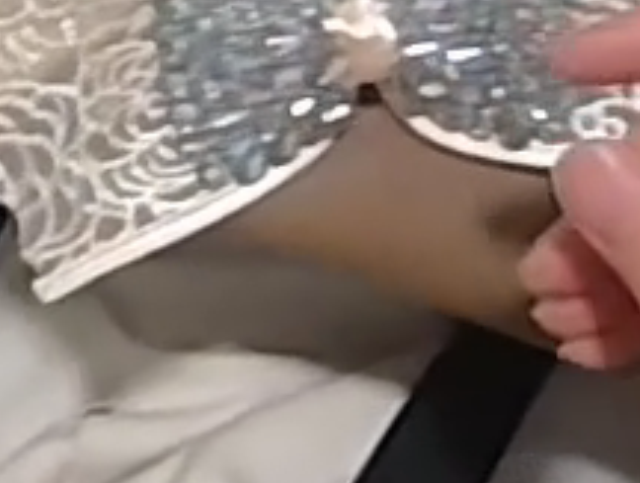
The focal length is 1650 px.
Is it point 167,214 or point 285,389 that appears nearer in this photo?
point 167,214

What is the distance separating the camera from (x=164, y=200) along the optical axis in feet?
1.233

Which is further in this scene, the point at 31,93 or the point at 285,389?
the point at 285,389

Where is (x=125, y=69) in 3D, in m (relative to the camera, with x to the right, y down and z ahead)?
(-0.043, -0.038, 0.364)

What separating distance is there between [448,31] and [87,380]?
8.23 inches

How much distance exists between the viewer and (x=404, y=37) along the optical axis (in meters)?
0.356

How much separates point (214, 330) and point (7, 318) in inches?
2.72

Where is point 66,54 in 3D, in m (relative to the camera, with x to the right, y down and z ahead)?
(-0.055, -0.041, 0.356)

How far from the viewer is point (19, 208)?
0.363m

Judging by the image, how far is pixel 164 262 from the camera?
520mm

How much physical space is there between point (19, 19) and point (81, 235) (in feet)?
0.174

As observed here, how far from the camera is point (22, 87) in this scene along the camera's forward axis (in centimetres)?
35.4

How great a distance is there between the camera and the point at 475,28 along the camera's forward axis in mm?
361

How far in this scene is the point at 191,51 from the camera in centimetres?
36.2

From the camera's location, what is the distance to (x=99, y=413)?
0.512 meters

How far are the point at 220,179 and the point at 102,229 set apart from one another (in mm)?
29

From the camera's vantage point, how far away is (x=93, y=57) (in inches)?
14.16

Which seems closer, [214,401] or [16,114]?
[16,114]

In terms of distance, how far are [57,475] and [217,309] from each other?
7.1 cm

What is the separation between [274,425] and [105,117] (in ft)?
0.506

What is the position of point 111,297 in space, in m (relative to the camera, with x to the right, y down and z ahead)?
(-0.067, 0.018, 0.526)
